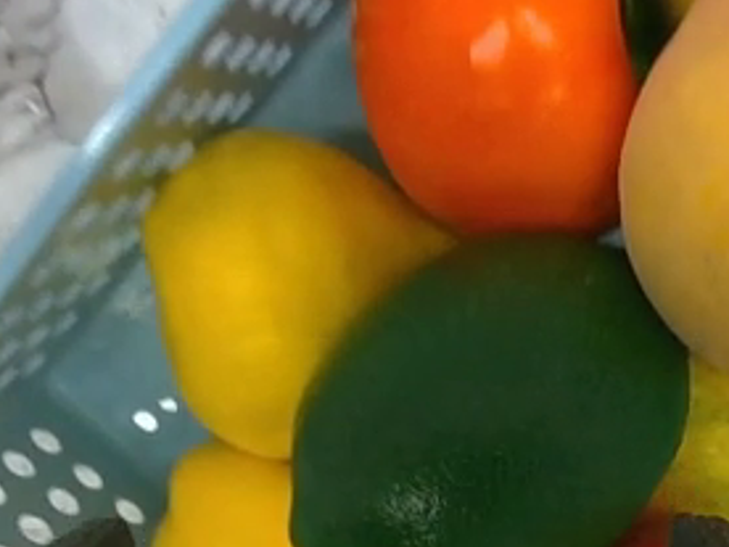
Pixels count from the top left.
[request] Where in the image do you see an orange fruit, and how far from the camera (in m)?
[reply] [489, 19], 0.20 m
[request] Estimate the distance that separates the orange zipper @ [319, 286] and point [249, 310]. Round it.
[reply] I can't find the orange zipper in this picture.
